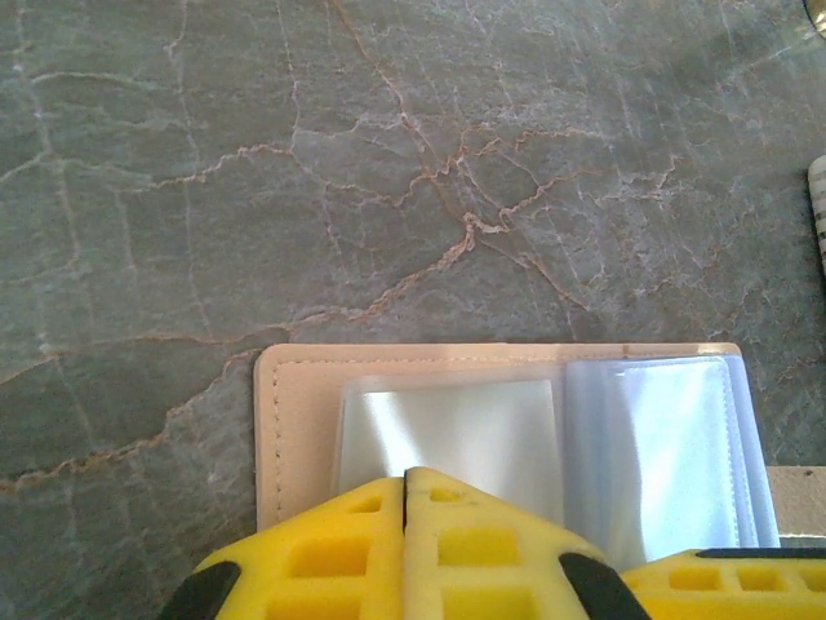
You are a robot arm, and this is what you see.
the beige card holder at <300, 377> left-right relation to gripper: left
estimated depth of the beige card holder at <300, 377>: 94 millimetres
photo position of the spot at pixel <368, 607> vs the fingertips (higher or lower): lower
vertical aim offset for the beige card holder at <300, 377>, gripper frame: up by 20 millimetres
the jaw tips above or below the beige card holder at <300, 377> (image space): below
